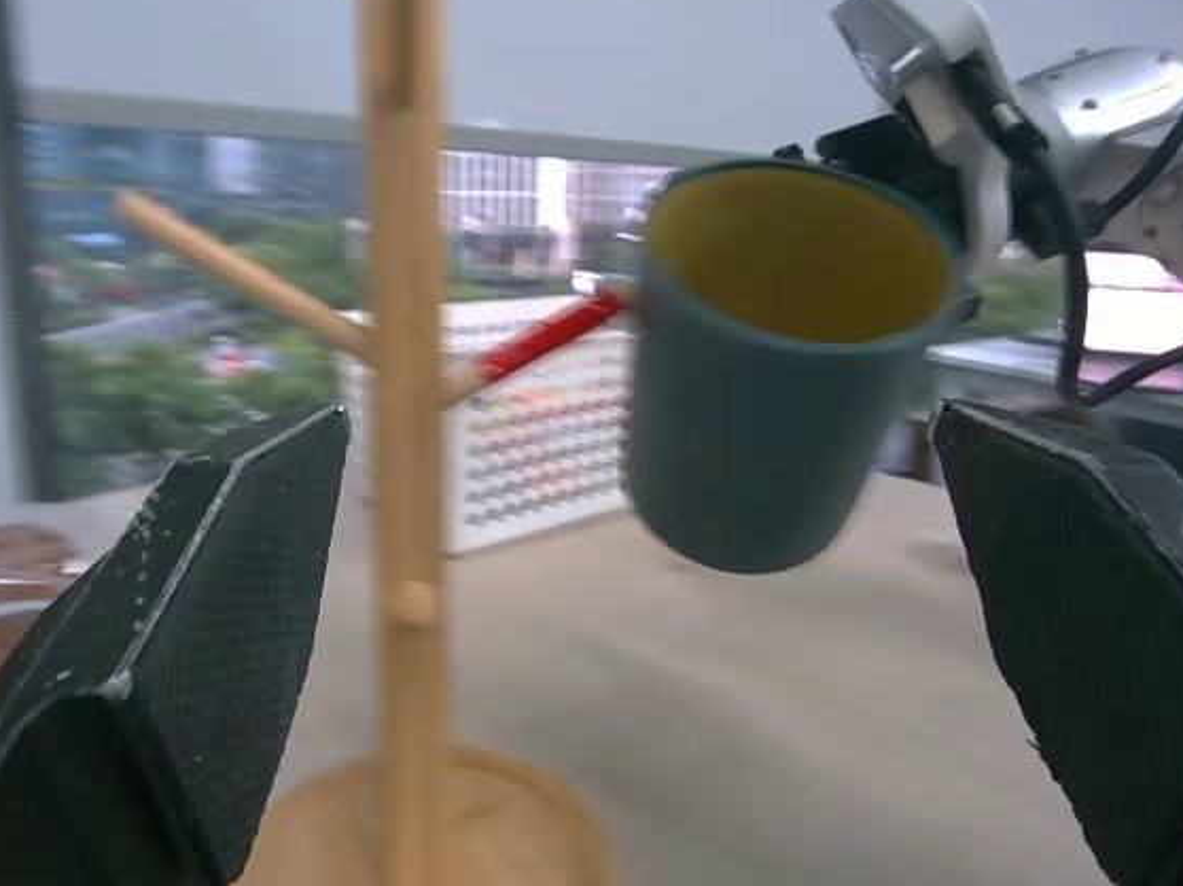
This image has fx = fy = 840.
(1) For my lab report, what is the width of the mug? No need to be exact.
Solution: 7 cm
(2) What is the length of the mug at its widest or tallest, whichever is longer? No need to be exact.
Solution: 12 cm
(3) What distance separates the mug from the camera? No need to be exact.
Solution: 21 cm
